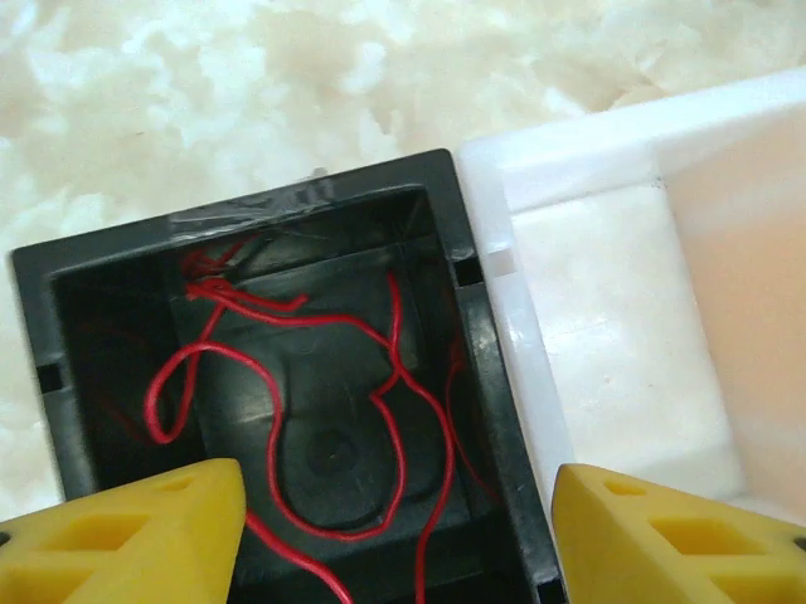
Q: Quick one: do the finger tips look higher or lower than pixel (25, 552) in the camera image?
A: higher
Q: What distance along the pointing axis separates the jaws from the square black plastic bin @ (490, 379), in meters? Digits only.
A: 0.042
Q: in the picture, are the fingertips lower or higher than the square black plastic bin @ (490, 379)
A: lower
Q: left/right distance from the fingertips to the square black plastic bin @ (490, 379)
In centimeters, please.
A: right: 2.5
